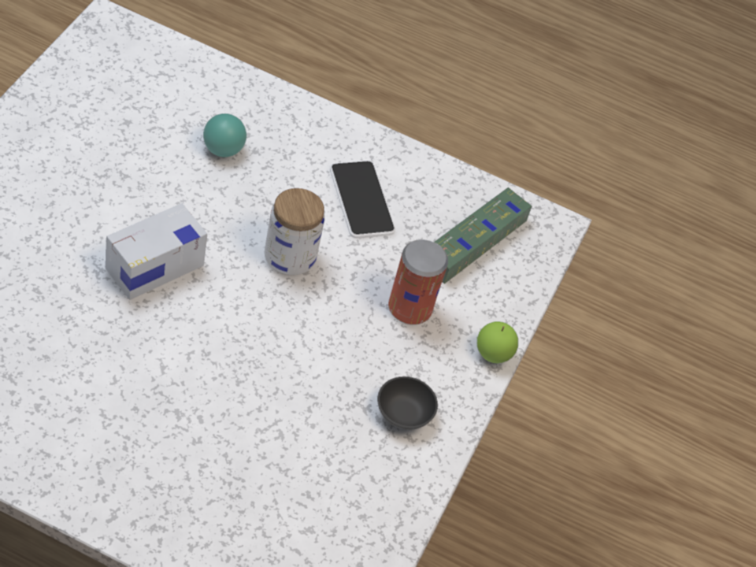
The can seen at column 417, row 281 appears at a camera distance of 6.8 ft.
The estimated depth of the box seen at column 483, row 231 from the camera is 7.4 ft.
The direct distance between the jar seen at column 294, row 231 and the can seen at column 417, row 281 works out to 0.6 ft.
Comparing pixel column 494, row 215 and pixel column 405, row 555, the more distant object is pixel column 494, row 215.
